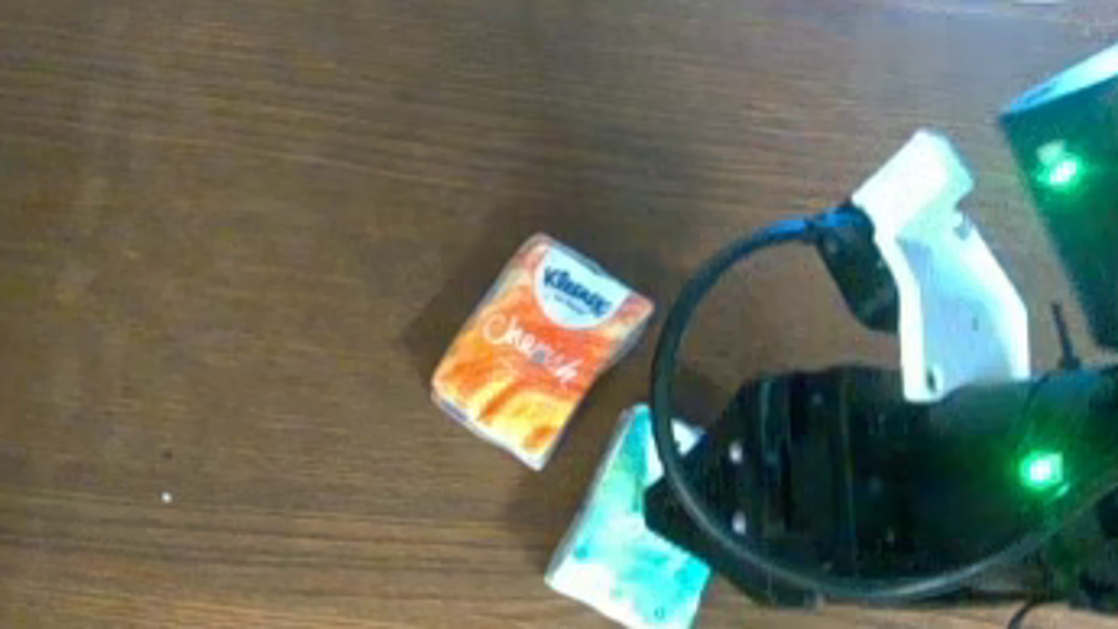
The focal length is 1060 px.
[request] How far does the orange Kleenex tissue pack near 559,319 lie from the point of view of this shot?
[reply] Depth: 39.9 cm.
[request] gripper aperture needed for the orange Kleenex tissue pack near 559,319?
[reply] 5.2 cm wide.
[request] How long does the orange Kleenex tissue pack near 559,319 measure from end to end?
[reply] About 7.9 cm, I think.
